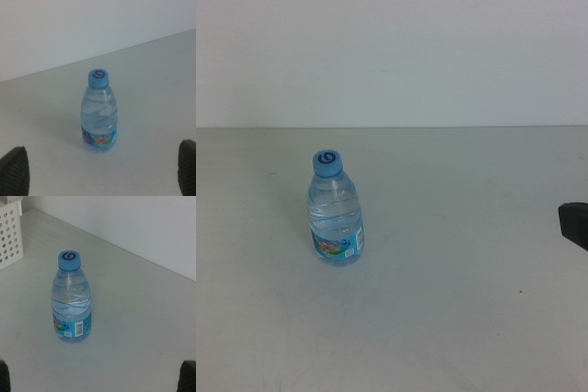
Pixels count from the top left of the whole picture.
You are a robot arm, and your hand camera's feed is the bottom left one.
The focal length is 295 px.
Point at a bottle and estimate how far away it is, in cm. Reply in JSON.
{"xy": [71, 298], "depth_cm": 43.6}
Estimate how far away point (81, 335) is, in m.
0.493
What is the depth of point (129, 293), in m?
0.605
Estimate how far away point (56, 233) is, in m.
0.777
